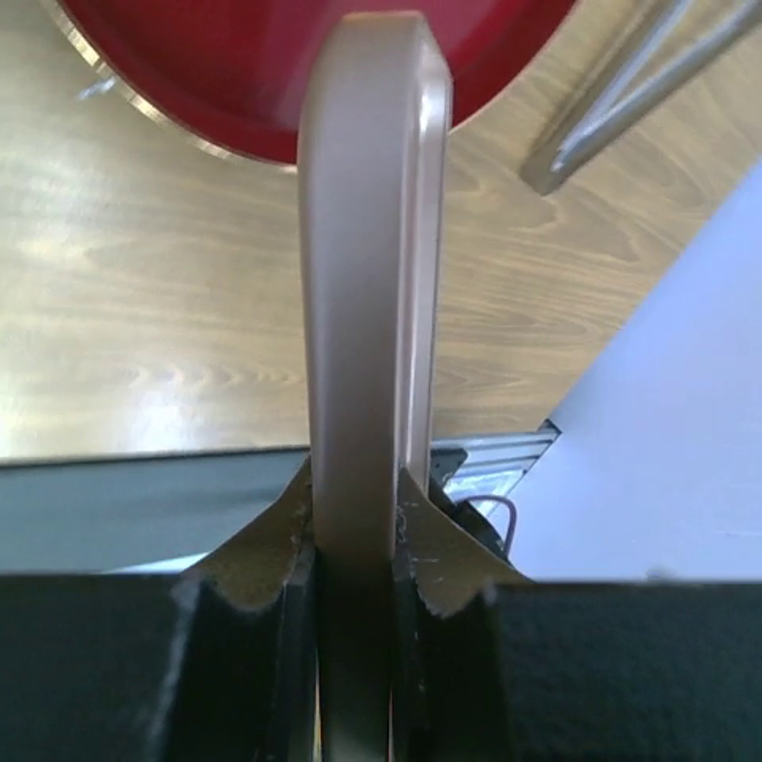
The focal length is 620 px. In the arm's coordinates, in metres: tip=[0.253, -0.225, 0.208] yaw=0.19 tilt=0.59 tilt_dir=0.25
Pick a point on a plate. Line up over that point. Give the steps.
Plate: at (213, 80)
Spot straight below the gripper: (98, 133)
Error right in the image ~ 0.053 m
Error up in the image ~ 0.010 m
Image right, in the arm's axes = (cos(yaw), sin(yaw)) = (cos(0.19), sin(0.19)) = (0.982, 0.189)
Image up, in the arm's axes = (-sin(yaw), cos(yaw)) = (-0.189, 0.982)
Move = error right * image right + error up * image up = 0.053 * (0.982, 0.189) + 0.010 * (-0.189, 0.982) = (0.050, 0.020) m
Goal = tip + move = (0.253, -0.225) + (0.050, 0.020) = (0.303, -0.205) m
Length of the move = sqrt(0.050**2 + 0.020**2) = 0.054 m
Lined up already (within 0.02 m)? 0.054 >= 0.02, so no
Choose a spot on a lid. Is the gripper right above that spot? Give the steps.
Lid: at (372, 286)
Spot straight below the gripper: (98, 133)
Error right in the image ~ -0.014 m (measured in the arm's xy plane; from this camera angle, the point appears right of the landing spot)
Error up in the image ~ 0.078 m (measured in the arm's xy plane; from this camera angle, the point appears below the landing spot)
Image right, in the arm's axes = (cos(yaw), sin(yaw)) = (cos(0.19), sin(0.19)) = (0.982, 0.189)
Image up, in the arm's axes = (-sin(yaw), cos(yaw)) = (-0.189, 0.982)
Move = error right * image right + error up * image up = -0.014 * (0.982, 0.189) + 0.078 * (-0.189, 0.982) = (-0.028, 0.074) m
Goal = tip + move = (0.253, -0.225) + (-0.028, 0.074) = (0.225, -0.151) m
Length of the move = sqrt((-0.028)**2 + 0.074**2) = 0.079 m
Lined up (within 0.02 m)? 0.079 >= 0.02, so no
